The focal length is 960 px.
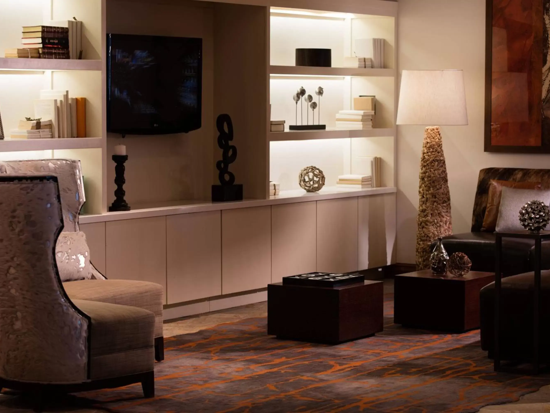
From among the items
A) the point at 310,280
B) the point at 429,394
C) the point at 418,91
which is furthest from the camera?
the point at 418,91

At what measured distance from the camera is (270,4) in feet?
23.4

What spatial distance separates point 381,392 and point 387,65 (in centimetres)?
433

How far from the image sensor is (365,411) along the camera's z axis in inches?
165

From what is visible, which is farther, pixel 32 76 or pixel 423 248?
pixel 423 248

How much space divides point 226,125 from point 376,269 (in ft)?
6.48

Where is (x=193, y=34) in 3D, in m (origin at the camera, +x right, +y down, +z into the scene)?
(-0.61, -1.28, 7.21)

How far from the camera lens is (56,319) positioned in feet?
13.5

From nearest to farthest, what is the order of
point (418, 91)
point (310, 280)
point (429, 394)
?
point (429, 394)
point (310, 280)
point (418, 91)

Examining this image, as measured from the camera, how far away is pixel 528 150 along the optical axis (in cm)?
758

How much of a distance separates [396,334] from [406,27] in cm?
333

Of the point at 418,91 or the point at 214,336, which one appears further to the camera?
the point at 418,91

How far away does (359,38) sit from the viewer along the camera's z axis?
27.5 ft

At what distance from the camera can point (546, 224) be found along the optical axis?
4.80 metres

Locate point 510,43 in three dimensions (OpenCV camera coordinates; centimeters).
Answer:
(186, -128, 762)

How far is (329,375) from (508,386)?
0.88 meters

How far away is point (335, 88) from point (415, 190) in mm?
1111

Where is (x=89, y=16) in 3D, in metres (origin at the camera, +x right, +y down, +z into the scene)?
(-1.15, -1.18, 5.98)

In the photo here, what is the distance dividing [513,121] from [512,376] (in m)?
3.29

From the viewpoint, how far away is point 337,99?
8.37 meters

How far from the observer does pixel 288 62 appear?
26.0ft

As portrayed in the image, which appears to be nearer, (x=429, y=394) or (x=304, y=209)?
(x=429, y=394)

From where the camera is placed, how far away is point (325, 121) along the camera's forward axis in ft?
27.0
